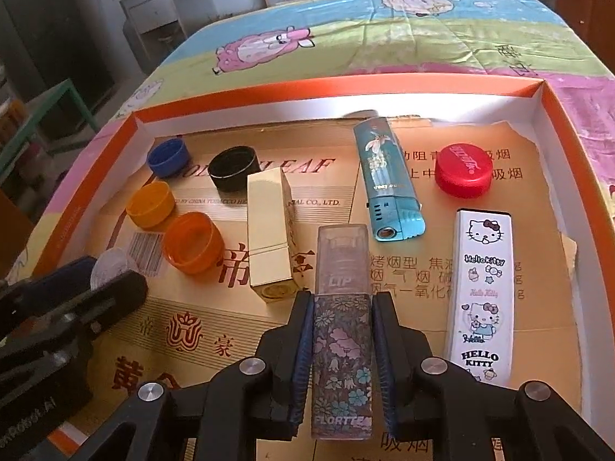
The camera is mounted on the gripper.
Query: Counting pixel rows from the top of the image, which of the white Hello Kitty lighter at (481, 302) or the blue lighter at (393, 206) has the higher row index?
Result: The white Hello Kitty lighter.
Query: Rotating the image by a half turn, which half holds the white Hello Kitty lighter at (481, 302), right or left?
Result: Left.
